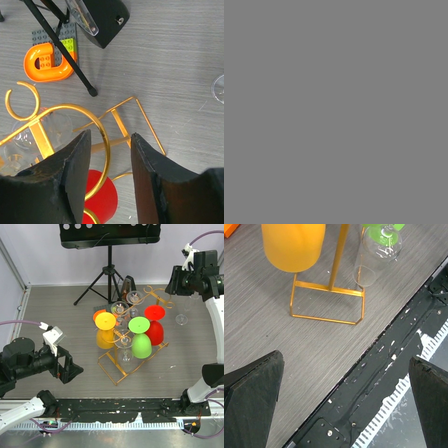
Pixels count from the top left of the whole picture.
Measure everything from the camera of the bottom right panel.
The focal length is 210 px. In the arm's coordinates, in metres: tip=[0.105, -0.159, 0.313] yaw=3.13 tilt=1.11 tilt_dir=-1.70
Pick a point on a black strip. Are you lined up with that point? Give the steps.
Black strip: pixel (378, 376)
Spot straight below the gripper: (315, 372)
Offset right in the picture: about 0.141 m
Offset up in the picture: about -0.007 m
Picture right, in the arm's axes = (cos(yaw), sin(yaw)) = (cos(3.13), sin(3.13)) = (-1.000, 0.012)
Picture up, in the arm's axes = (-sin(yaw), cos(yaw)) = (-0.012, -1.000)
Move = offset right * picture right + offset up * picture up = 0.141 * (-1.000, 0.012) + (-0.007) * (-0.012, -1.000) = (-0.141, 0.009) m
New position = tip + move = (0.105, -0.159) + (-0.141, 0.009) = (-0.036, -0.150) m
Distance to move = sqrt((-0.141)^2 + 0.009^2) = 0.141 m
Lined up (within 0.02 m)? 0.141 >= 0.02, so no
